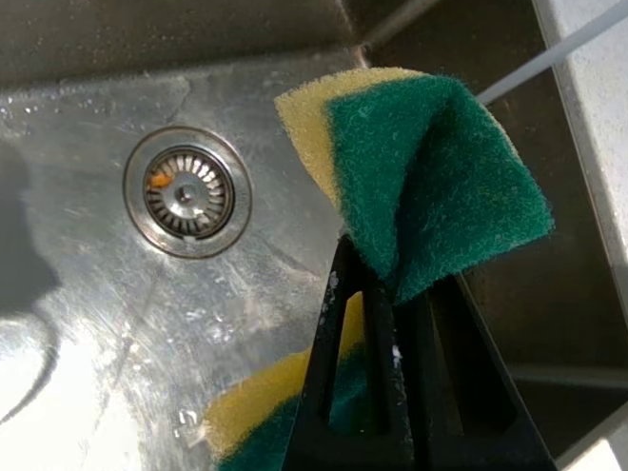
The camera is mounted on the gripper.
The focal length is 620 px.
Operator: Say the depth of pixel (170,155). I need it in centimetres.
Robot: 55.7
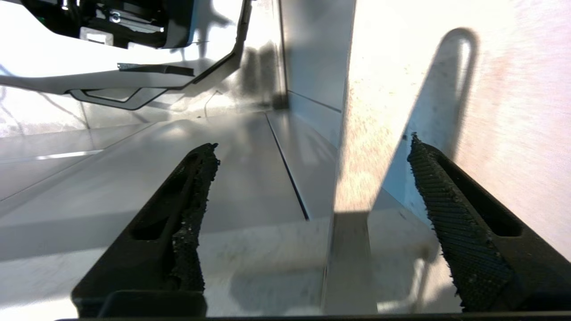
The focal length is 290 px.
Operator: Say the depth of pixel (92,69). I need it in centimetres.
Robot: 61.7
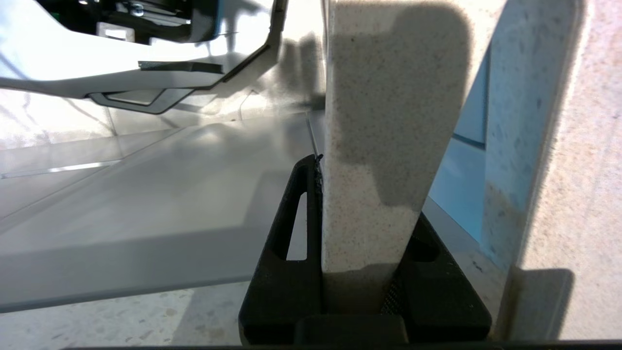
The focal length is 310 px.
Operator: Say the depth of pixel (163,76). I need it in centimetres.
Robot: 59.6
